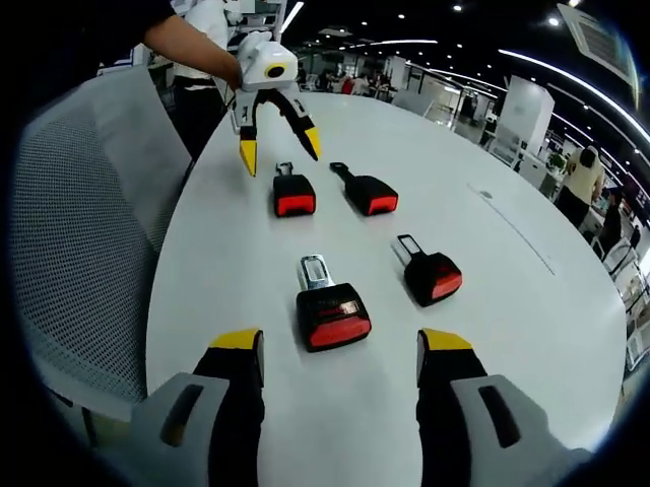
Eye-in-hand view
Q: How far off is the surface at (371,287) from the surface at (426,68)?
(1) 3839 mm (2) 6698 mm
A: 2
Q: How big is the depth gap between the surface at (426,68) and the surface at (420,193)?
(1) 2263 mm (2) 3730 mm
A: 2
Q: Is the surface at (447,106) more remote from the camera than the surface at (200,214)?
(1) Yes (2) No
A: 1
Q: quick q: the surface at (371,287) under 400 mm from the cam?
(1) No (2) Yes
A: 2
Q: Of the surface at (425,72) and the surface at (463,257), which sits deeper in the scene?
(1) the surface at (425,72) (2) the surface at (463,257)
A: 1
